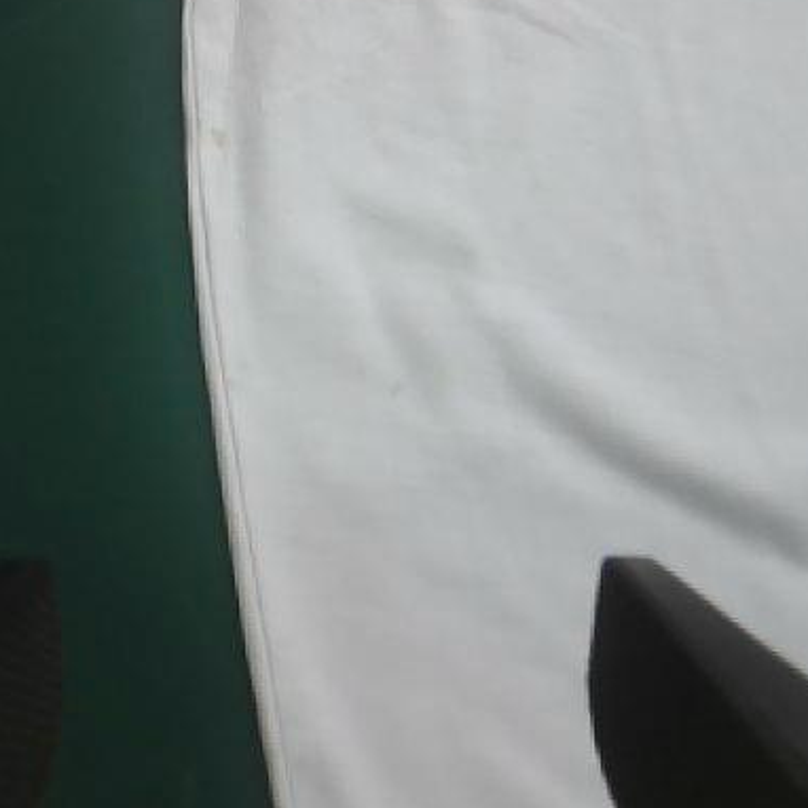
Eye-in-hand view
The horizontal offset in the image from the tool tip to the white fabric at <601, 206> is 3.4 inches right.
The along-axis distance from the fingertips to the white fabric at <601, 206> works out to 8.7 inches.
